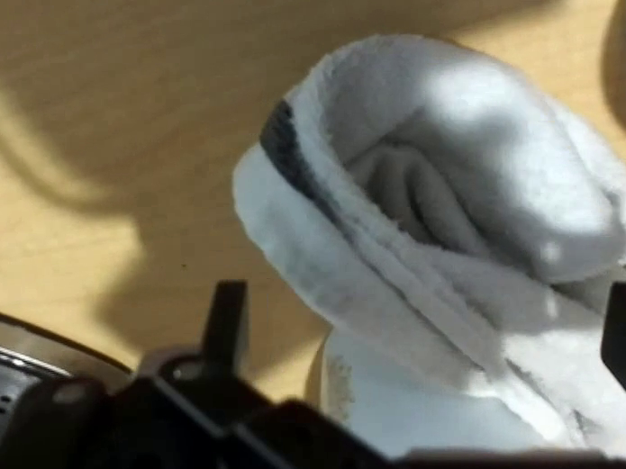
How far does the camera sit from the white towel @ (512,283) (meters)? 0.189 meters
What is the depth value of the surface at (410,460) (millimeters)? 99 millimeters
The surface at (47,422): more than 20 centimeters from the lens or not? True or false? false
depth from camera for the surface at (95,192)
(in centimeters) 23.4 centimeters
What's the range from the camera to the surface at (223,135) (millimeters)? 224 millimeters
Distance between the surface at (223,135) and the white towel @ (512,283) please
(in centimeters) 10.5 centimeters
